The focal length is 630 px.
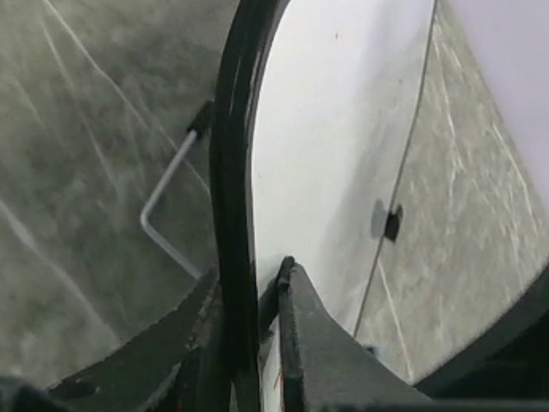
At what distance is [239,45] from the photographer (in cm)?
10.6

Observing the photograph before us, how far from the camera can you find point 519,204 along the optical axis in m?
0.766

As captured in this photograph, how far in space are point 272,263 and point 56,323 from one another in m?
0.178

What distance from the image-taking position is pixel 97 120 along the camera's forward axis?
32.9 cm

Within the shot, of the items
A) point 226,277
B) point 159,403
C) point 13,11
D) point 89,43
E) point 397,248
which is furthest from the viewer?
point 397,248

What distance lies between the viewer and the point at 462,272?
0.601 meters

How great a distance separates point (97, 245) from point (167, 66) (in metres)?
0.126

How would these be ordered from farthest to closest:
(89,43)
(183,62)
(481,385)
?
(183,62) → (89,43) → (481,385)

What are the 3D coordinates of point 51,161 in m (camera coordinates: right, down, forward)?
(-0.108, -0.022, 0.303)

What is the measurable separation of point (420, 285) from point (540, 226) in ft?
1.161

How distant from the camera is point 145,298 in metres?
0.323

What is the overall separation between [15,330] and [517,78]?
73.8 centimetres

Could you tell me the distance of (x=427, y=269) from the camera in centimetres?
55.1

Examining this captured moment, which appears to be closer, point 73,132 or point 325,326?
point 325,326

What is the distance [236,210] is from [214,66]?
313 millimetres

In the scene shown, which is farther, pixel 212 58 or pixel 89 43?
pixel 212 58

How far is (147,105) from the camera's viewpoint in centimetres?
35.7

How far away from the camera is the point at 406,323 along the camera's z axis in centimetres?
50.3

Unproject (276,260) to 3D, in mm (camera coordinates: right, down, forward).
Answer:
(0, 13, 145)

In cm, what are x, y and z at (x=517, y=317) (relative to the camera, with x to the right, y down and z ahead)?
(7.8, 3.6, 19.7)

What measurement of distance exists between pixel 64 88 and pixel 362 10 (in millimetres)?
196

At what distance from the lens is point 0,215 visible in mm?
277

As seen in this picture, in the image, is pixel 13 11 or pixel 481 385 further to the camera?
pixel 13 11
